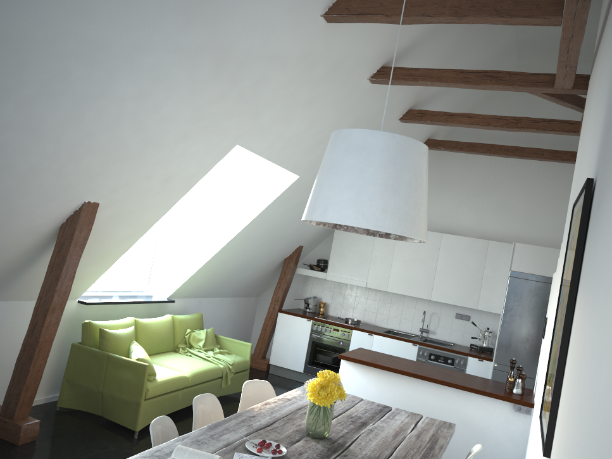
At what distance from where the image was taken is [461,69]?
196 inches

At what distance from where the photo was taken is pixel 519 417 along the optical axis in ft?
15.1

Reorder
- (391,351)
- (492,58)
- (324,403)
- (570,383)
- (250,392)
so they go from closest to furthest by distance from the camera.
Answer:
1. (570,383)
2. (324,403)
3. (250,392)
4. (492,58)
5. (391,351)

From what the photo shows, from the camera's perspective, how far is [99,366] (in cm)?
489

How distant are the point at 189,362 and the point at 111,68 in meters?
3.39

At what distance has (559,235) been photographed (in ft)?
24.3

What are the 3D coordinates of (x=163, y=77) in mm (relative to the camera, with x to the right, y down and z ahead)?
(-916, -977, 3607)

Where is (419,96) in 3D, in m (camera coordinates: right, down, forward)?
(1.29, -1.51, 6.40)

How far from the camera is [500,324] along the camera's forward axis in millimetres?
6837

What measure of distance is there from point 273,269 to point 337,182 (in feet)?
17.9

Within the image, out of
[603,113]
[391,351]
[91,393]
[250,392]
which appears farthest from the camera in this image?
[391,351]

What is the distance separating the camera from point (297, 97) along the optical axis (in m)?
4.80

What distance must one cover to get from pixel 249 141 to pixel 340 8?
1.40 m

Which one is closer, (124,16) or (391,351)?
(124,16)

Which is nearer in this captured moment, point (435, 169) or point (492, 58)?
point (492, 58)

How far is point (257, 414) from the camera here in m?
3.31

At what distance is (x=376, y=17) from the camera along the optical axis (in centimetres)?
395

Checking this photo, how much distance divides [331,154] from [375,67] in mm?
2559

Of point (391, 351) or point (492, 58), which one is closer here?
point (492, 58)

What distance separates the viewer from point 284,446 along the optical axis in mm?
2877

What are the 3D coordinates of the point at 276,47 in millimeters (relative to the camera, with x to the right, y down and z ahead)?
(-216, -1319, 4071)

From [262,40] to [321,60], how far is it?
0.79 metres

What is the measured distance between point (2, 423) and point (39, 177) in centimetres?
195
